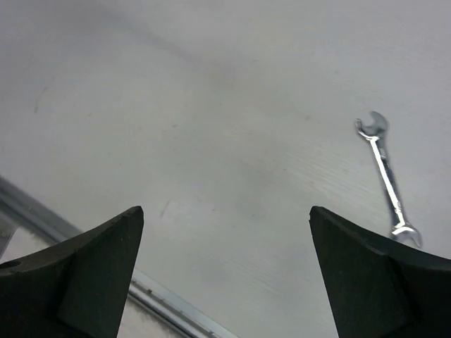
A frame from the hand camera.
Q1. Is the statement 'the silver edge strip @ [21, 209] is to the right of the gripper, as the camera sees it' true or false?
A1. False.

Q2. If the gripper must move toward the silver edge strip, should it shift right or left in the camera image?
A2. Left.

